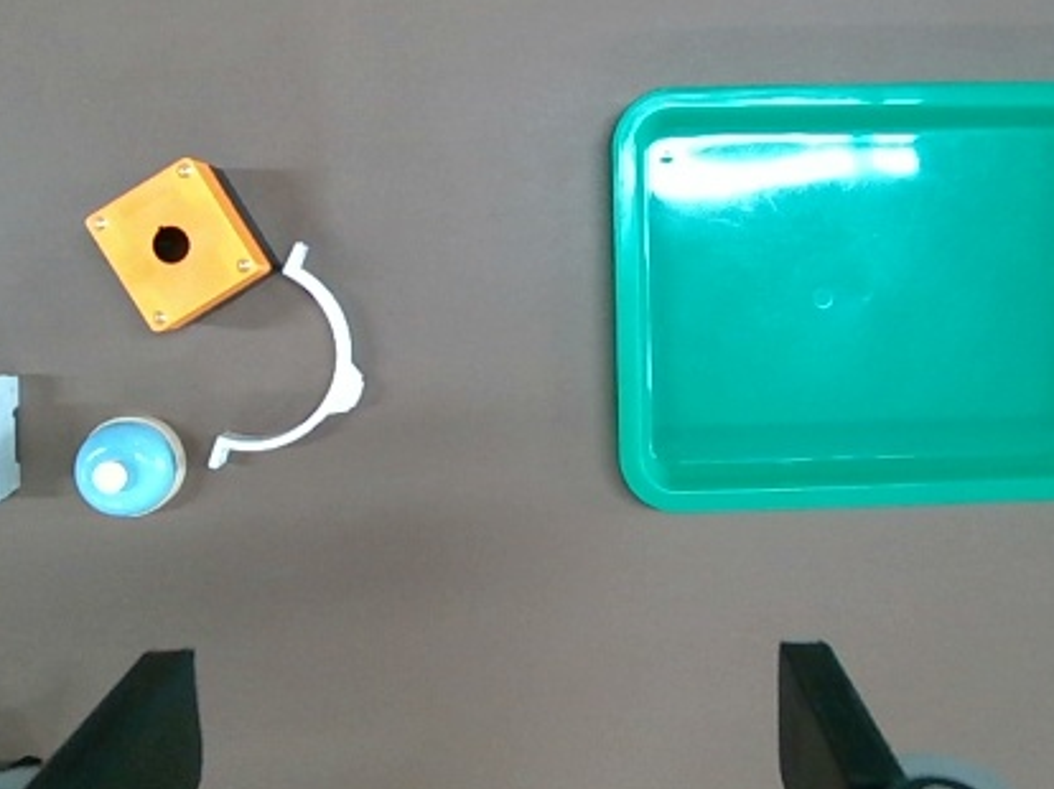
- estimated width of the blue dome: 6.3 cm
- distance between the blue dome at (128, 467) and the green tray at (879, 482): 46.5 cm
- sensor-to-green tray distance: 62.1 cm
